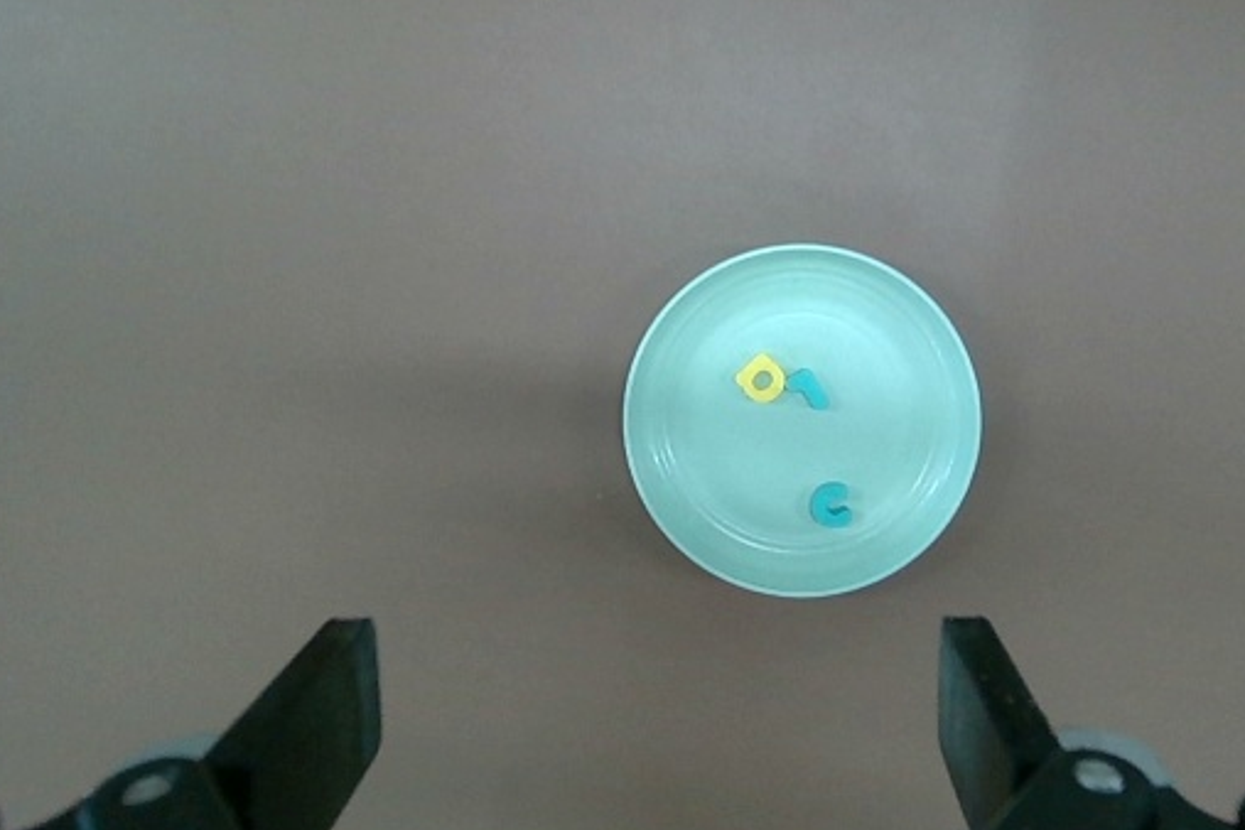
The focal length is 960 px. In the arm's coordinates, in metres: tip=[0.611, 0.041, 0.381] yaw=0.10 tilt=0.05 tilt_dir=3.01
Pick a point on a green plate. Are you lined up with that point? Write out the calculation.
Green plate: pixel (880, 421)
Spot straight below the gripper: (735, 335)
Gap right in the picture ≈ 0.081 m
Gap up in the picture ≈ -0.051 m
Picture right, in the arm's axes = (cos(yaw), sin(yaw)) = (cos(0.10), sin(0.10)) = (0.995, 0.100)
Picture up, in the arm's axes = (-sin(yaw), cos(yaw)) = (-0.100, 0.995)
Move = gap right × picture right + gap up × picture up = 0.081 × (0.995, 0.100) + (-0.051) × (-0.100, 0.995) = (0.086, -0.043) m
Target = tip + move = (0.611, 0.041) + (0.086, -0.043) = (0.697, -0.002) m
Distance to move = √(0.086² + (-0.043)²) = 0.096 m
Lined up (within 0.02 m)? 0.096 ≥ 0.02, so no
